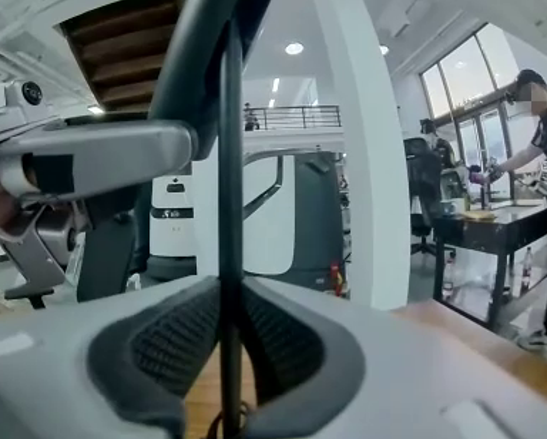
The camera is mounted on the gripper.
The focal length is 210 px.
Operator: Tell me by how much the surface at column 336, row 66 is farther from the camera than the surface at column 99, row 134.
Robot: I'd say 96 cm.
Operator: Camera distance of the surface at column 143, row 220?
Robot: Close to 178 cm.
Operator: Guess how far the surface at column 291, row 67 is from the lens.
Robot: Estimated at 523 cm.
